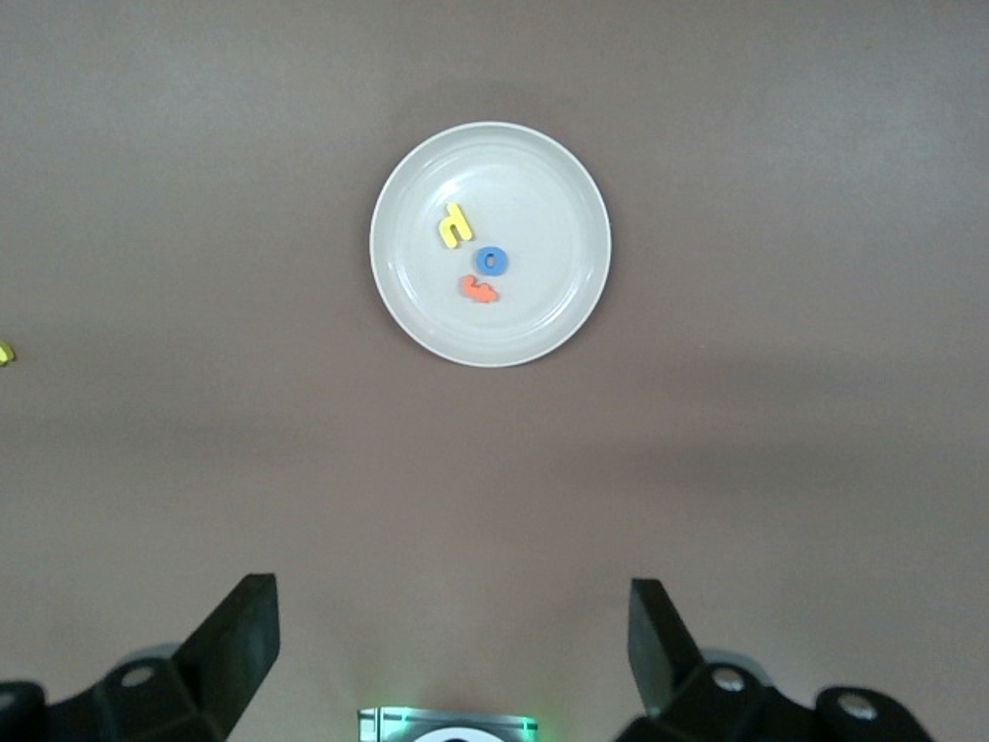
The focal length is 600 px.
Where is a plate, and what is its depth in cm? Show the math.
Location: (492, 232)
Edges: (489, 122), (489, 365)
Apparent size = 365 - 122 = 243 px
Actual size: about 19.8 cm
Distance from the camera = focal length * actual size / apparent size = 600 * 19.8 / 243 = 48.9 cm
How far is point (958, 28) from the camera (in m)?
0.463
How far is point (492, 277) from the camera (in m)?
0.516
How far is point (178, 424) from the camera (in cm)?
56.3
